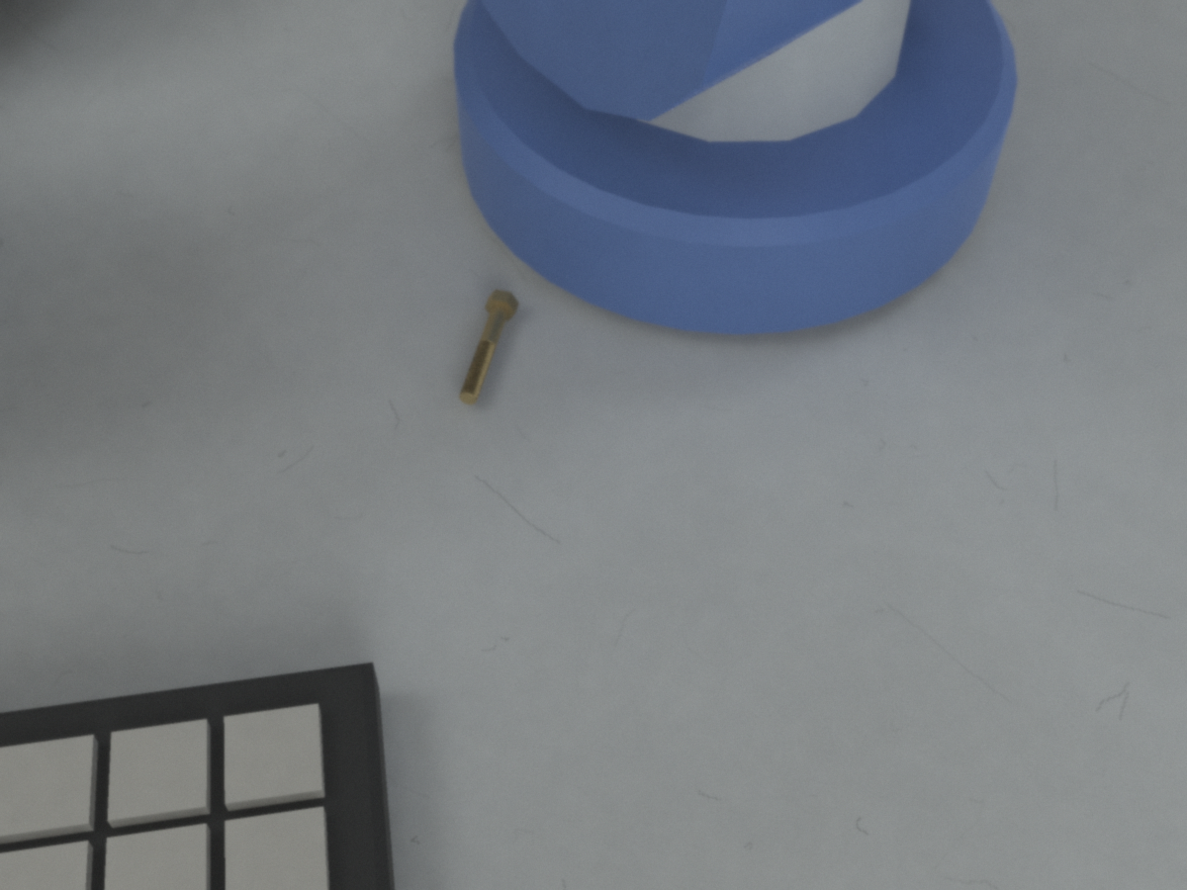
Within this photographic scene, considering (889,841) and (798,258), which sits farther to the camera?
(798,258)

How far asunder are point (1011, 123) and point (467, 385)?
15.9cm

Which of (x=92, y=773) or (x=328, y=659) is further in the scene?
(x=328, y=659)

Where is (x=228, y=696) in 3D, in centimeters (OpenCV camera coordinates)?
(-6.4, 4.4, 25.9)

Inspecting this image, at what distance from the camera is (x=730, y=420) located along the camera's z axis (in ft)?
1.03

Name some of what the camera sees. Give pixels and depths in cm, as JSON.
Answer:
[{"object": "bolt", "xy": [488, 342], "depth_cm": 32.0}]

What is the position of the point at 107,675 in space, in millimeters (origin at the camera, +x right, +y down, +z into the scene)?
(-91, 43, 277)

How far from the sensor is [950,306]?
33.4 cm

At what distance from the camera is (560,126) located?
31.8 cm

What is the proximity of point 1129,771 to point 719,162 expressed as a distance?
14.5 cm

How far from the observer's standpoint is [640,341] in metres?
0.33

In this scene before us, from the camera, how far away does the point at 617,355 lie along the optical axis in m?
0.33

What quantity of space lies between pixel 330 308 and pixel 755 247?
98 millimetres

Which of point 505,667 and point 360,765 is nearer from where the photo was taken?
point 360,765

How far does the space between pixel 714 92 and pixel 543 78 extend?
0.143 feet

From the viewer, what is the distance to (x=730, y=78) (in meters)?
0.30

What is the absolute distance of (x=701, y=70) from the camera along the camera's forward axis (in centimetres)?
26.2

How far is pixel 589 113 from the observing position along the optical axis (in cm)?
32.0
